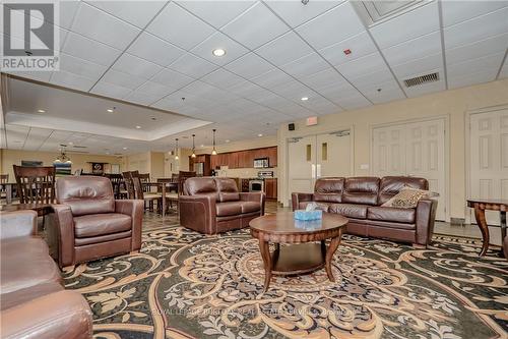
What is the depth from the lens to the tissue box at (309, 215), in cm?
245.1
